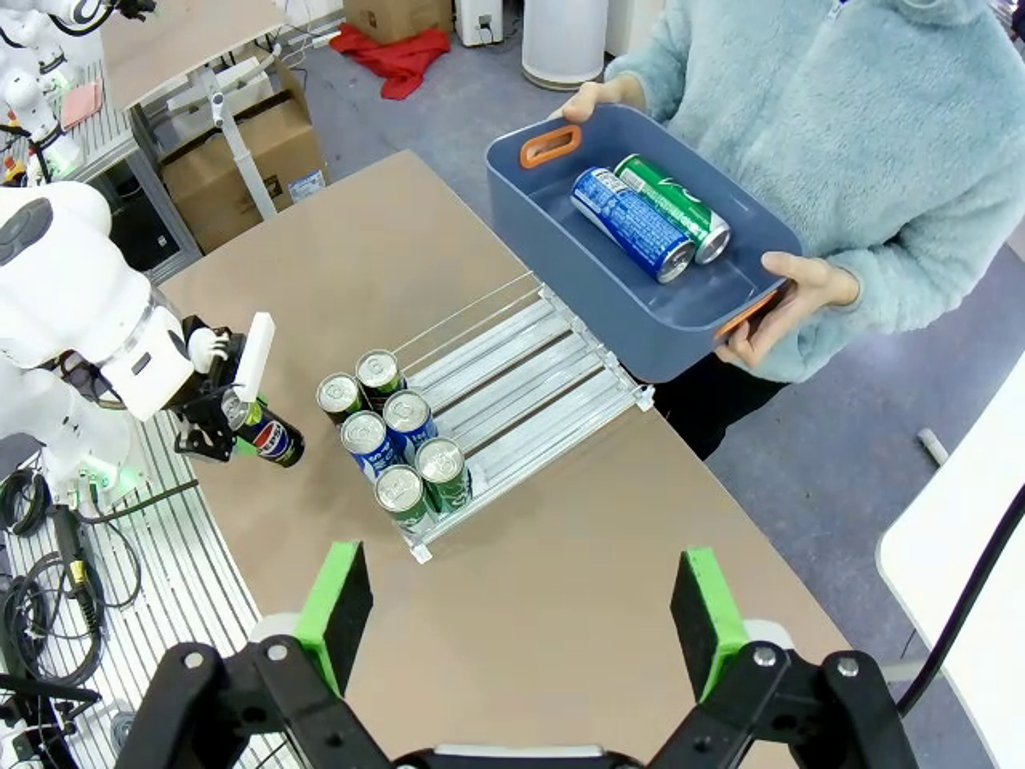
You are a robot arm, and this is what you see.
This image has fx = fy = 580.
[request] In a depth image where larger numbers mean farther from the camera, which would have the smaller value, the dispenser or the green can at (673, 207)?
[reply] the green can
[request] Would a camera move just long enough to touch the green can at (673, 207) be too short to touch the dispenser?
[reply] yes
[request] Plotting raw top-origin pixel (x, y) centers on a standard y-up chart, which point sits nearer the chart's bottom, the dispenser or the blue can at (628, 220)?
[reply] the blue can
